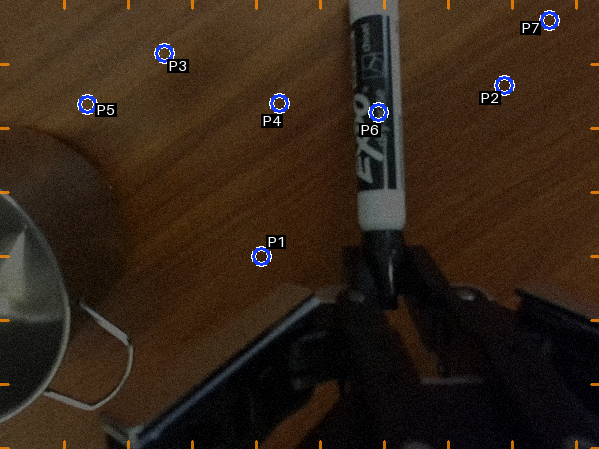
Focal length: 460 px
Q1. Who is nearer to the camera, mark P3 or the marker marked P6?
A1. the marker marked P6

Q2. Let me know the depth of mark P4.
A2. approximately 8.0 inches

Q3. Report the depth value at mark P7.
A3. approximately 7.8 inches

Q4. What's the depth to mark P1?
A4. approximately 8.8 inches

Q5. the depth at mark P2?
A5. approximately 8.1 inches

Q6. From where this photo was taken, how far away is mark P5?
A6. approximately 7.8 inches

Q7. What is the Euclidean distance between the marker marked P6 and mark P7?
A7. approximately 3.9 inches

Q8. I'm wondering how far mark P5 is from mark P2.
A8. approximately 7.2 inches

